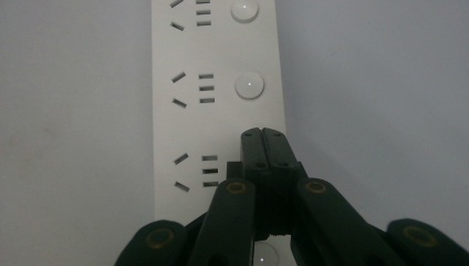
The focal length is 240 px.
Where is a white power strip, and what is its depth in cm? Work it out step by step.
Location: (219, 94)
Edge pixels: (154, 112), (284, 110)
Apparent span = √((284 − 154)² + (112 − 110)²) = 130 px
Physical span ≈ 6.5 cm
Depth = focal length × physical span ÷ apparent span = 240 × 6.5 ÷ 130 = 12.0 cm
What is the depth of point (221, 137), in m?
0.12
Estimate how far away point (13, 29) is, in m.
0.16
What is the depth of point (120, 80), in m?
0.16
